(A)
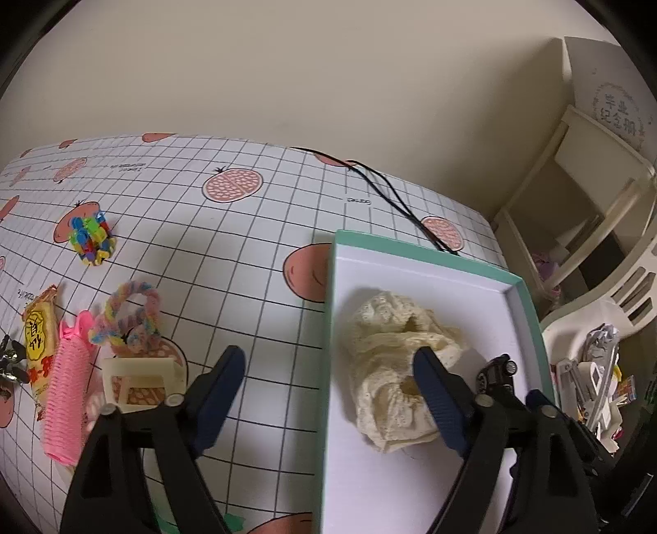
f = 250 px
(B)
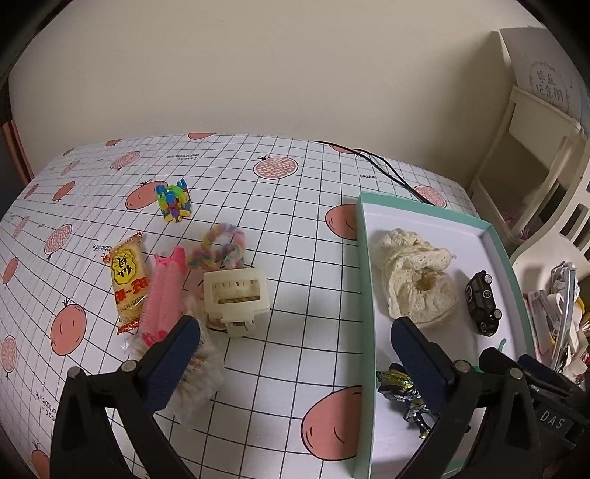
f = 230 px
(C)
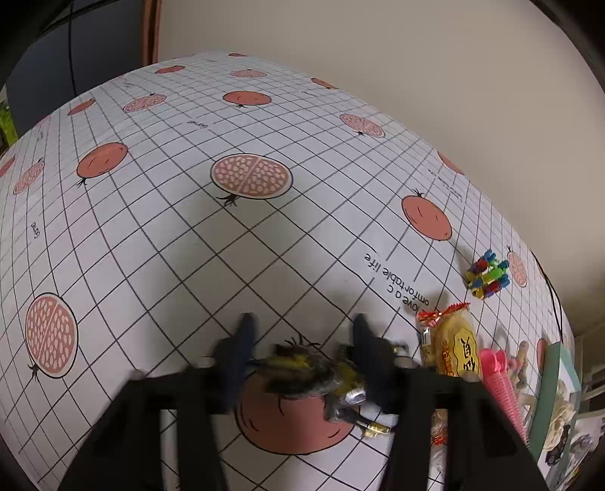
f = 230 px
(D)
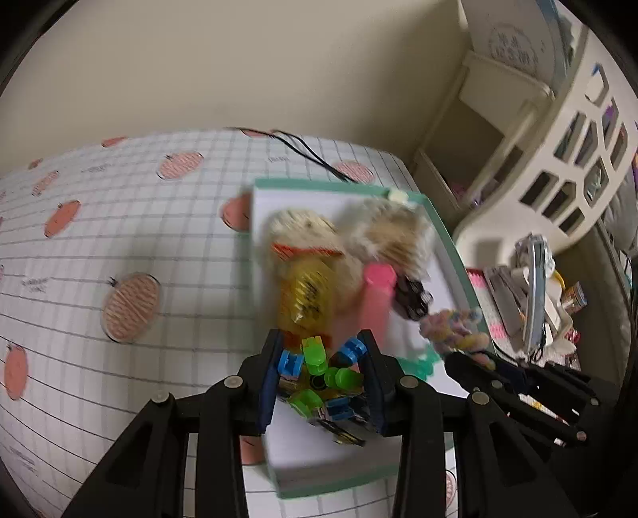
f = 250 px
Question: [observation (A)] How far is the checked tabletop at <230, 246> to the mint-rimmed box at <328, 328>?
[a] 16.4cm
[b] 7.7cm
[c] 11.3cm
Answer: [c] 11.3cm

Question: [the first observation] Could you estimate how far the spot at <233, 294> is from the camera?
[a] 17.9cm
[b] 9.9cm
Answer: [a] 17.9cm

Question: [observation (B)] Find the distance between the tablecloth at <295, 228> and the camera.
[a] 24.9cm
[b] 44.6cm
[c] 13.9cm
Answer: [a] 24.9cm

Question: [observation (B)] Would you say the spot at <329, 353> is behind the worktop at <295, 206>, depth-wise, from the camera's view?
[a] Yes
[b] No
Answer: [b] No

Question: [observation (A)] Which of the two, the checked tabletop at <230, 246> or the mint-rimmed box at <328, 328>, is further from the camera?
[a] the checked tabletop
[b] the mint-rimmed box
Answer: [a] the checked tabletop

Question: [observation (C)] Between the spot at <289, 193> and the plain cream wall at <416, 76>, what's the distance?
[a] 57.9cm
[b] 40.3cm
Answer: [b] 40.3cm

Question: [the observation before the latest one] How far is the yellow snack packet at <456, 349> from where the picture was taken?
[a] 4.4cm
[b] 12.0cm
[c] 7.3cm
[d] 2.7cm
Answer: [b] 12.0cm

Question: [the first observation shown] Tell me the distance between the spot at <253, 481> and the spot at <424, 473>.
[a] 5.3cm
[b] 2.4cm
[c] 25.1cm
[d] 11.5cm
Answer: [d] 11.5cm

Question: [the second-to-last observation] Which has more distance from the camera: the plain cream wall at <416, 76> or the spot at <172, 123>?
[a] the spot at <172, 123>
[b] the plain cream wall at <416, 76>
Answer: [b] the plain cream wall at <416, 76>

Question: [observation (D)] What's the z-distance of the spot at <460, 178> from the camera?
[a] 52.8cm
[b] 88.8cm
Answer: [a] 52.8cm

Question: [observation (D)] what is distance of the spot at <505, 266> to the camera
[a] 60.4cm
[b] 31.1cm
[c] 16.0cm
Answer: [b] 31.1cm

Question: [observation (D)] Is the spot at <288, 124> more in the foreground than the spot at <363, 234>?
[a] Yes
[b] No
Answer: [b] No

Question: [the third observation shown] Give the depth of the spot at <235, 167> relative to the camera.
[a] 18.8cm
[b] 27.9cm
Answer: [a] 18.8cm

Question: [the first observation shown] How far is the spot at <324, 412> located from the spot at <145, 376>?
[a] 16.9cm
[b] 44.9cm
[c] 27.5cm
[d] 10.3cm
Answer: [d] 10.3cm

